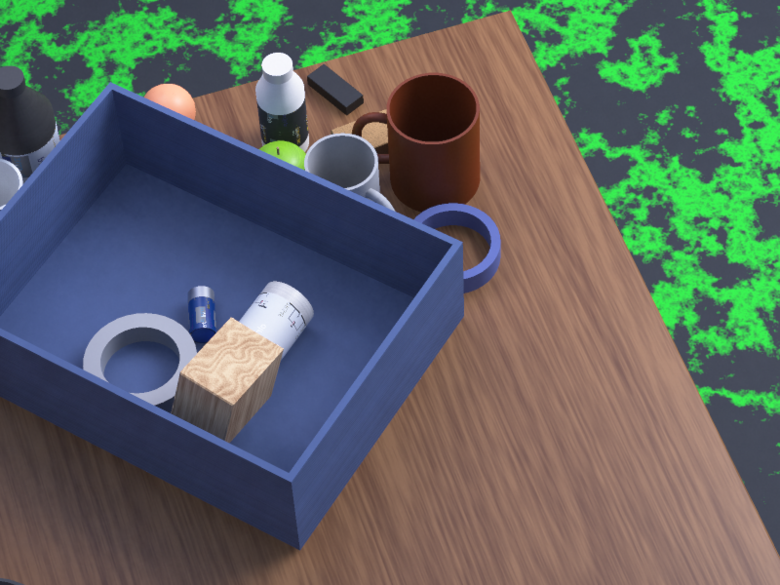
(1) Please compare the bottle located at (282, 102) and the surface at (334, 49) and say which is nearer to the camera.
(A) the bottle located at (282, 102) (B) the surface at (334, 49)
Solution: A
(2) nearer the camera? the mug located at (431, 120) or the surface at (139, 76)
(A) the mug located at (431, 120) (B) the surface at (139, 76)
Solution: A
(3) From where this photo was taken, how far away is the block located at (227, 380)?
(A) 1.29 m (B) 2.23 m
Solution: B
